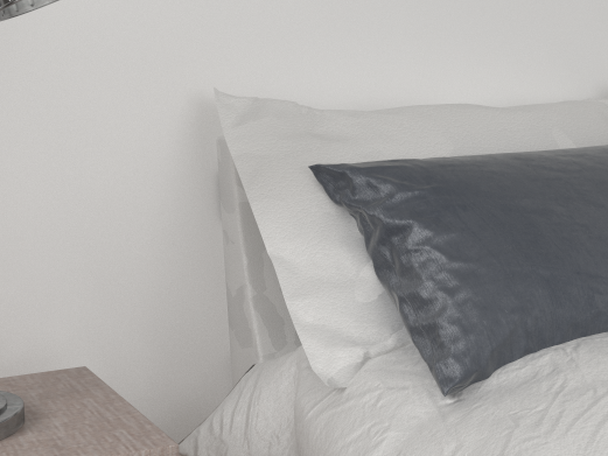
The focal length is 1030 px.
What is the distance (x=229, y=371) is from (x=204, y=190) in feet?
1.20

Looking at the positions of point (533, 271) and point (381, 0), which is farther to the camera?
point (381, 0)

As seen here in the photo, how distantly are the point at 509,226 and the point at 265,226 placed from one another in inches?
15.8

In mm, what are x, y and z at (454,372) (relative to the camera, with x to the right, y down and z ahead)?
(205, 198, 1471)

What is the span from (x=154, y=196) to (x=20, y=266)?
0.95ft

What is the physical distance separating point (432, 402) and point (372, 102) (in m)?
0.86

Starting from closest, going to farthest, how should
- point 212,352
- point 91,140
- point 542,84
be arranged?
point 91,140 → point 212,352 → point 542,84

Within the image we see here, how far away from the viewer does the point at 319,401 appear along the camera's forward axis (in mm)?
1622

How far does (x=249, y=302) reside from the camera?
1943 millimetres

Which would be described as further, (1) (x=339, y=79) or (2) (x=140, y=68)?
(1) (x=339, y=79)

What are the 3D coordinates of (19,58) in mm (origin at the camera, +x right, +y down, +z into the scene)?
(-526, -312, 1863)

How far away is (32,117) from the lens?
1880 millimetres

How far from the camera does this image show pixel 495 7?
2.29 metres

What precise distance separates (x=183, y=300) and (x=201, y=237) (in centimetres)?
13

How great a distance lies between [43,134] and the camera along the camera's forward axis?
1891 mm

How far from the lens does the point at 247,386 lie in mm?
1845

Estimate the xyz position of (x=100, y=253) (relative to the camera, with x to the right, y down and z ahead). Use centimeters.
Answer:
(-39, 5, 195)

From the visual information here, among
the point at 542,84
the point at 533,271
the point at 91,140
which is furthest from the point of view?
the point at 542,84

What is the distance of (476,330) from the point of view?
1494 millimetres

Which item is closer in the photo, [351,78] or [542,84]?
[351,78]

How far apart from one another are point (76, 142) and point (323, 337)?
25.1 inches

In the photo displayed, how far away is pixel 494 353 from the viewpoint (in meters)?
1.49

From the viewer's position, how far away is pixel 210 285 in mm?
2051
